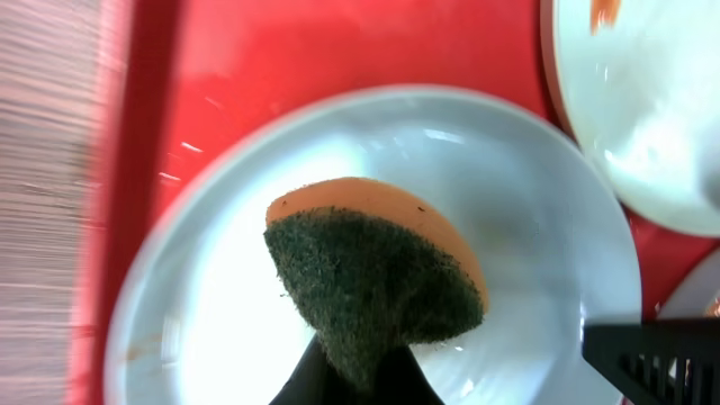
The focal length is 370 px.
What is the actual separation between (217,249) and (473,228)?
0.319 ft

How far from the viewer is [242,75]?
0.402ft

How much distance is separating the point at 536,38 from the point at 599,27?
0.024m

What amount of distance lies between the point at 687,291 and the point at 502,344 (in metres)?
0.095

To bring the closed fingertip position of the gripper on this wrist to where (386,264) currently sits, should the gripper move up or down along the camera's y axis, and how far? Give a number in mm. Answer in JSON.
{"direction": "up", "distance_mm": 22}

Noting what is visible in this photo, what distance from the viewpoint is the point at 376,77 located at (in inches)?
5.10

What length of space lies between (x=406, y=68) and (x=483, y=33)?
0.104 feet

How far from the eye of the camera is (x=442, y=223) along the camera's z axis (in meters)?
0.142

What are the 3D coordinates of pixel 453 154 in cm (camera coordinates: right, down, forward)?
(3.5, -1.9, 13.9)

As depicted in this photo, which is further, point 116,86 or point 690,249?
point 690,249

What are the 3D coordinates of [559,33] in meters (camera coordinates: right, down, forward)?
(0.073, -0.063, 0.134)

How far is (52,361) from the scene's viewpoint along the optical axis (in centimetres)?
13.1

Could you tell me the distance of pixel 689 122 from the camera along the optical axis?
0.148 metres

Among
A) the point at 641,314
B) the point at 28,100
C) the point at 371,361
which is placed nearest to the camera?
the point at 371,361

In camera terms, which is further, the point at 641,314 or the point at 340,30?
the point at 641,314

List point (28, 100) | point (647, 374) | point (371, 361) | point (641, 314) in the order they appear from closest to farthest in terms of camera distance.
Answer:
point (371, 361) < point (28, 100) < point (647, 374) < point (641, 314)

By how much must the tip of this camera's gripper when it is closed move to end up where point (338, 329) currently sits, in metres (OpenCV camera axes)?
(-0.003, -0.009, -0.024)

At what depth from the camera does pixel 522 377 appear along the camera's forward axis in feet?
0.519

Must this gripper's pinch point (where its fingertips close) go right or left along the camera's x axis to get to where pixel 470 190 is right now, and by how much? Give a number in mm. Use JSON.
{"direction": "right", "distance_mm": 44}

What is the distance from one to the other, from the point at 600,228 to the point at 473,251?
0.059 m

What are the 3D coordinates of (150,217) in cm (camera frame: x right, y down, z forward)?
(-7.3, 0.5, 12.5)

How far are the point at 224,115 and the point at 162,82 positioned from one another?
2.2 centimetres

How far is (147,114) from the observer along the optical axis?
12.0 centimetres

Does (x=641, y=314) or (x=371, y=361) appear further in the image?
(x=641, y=314)

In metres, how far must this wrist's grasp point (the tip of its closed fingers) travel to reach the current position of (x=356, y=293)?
0.029

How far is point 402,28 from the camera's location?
0.128 metres

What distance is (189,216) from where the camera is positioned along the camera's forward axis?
12.6 cm
